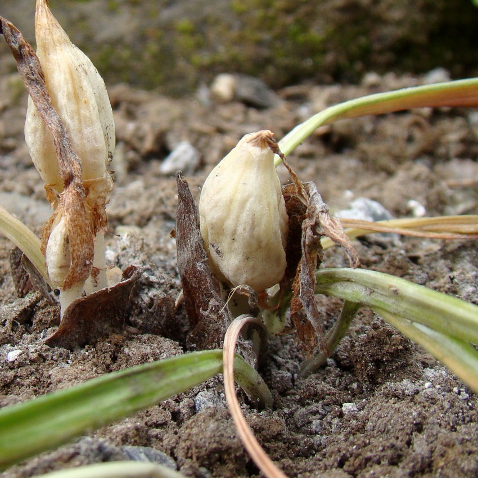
How long is the gray rock near (243, 91), as best you can tell? Give it in centimeters. Format: JSON -> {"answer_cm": 1.2}
Not the pixel distance, the real one: how far is the gray rock near (243, 91) from the small pebble near (365, 210)? Give it in centimeters. Format: JSON -> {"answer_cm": 3.9}
